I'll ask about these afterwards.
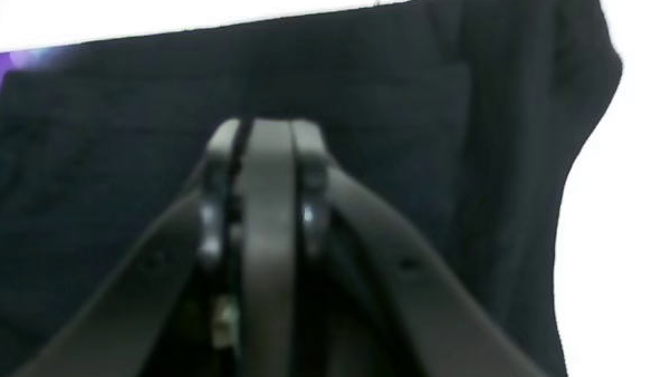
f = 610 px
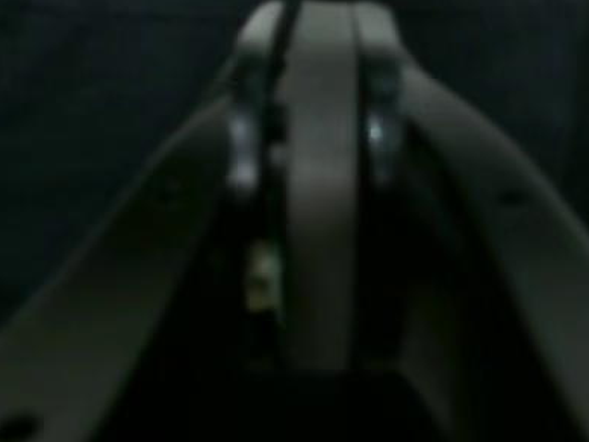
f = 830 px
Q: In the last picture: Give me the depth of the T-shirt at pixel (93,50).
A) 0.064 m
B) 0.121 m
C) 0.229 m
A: C
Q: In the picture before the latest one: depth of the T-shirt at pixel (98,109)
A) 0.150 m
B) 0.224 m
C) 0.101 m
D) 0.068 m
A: B
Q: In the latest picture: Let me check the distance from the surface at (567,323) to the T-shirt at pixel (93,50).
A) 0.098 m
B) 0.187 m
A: B
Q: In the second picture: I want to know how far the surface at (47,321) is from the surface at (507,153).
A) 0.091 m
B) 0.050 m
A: B
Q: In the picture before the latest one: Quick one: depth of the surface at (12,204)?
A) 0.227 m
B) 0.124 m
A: A
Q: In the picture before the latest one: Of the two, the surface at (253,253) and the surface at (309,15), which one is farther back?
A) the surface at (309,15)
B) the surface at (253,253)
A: A
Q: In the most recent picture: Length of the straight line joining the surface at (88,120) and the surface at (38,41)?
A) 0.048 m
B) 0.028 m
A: B
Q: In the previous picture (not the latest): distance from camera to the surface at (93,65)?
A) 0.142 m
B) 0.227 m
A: B
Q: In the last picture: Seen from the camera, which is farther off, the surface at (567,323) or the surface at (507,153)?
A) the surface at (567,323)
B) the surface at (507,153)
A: B
